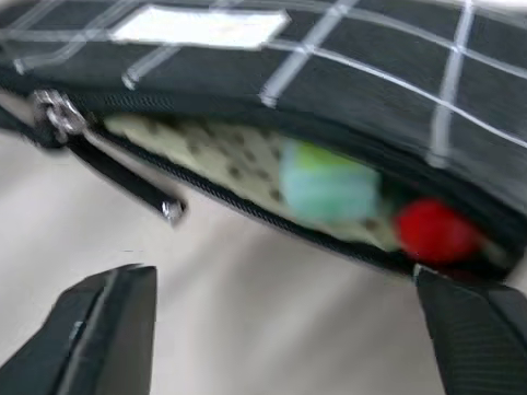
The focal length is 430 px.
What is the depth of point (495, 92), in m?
0.123
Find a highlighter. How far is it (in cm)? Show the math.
Location: (328, 185)
Endpoints: (279, 181), (381, 185)
Size in pixels = √((381 - 279)² + (185 - 181)²) = 102 px
Actual size ≈ 2.5 cm
Distance = focal length × actual size / size in pixels = 430 × 2.5 / 102 = 10.5 cm
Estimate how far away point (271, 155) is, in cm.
11.1
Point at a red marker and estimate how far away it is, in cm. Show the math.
Location: (438, 231)
Endpoints: (400, 210), (467, 258)
Size in pixels = √((467 - 400)² + (258 - 210)²) = 82 px
Actual size ≈ 1.8 cm
Distance = focal length × actual size / size in pixels = 430 × 1.8 / 82 = 9.4 cm
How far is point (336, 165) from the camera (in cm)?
10.3
